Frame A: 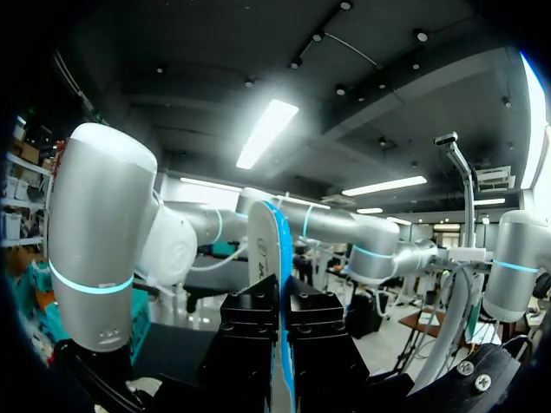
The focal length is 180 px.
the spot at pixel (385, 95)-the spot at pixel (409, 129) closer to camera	spot at pixel (385, 95)
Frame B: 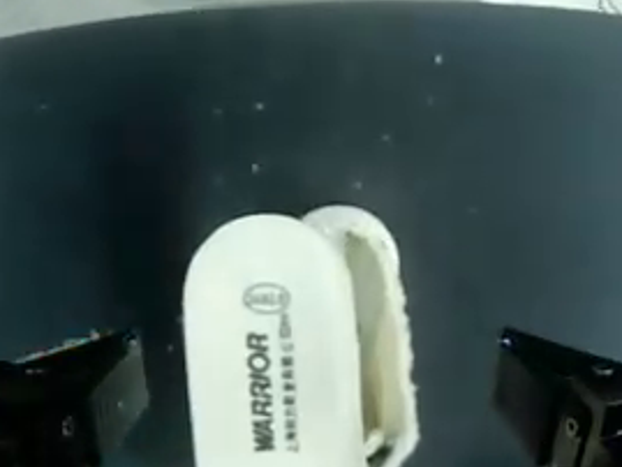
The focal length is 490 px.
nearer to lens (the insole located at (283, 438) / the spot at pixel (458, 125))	insole located at (283, 438)
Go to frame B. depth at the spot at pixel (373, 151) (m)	0.32
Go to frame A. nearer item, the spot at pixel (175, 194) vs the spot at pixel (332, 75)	spot at pixel (332, 75)
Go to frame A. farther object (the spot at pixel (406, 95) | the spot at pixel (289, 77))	spot at pixel (289, 77)
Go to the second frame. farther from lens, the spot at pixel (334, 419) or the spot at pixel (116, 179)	spot at pixel (116, 179)
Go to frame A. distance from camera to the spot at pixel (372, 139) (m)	3.19
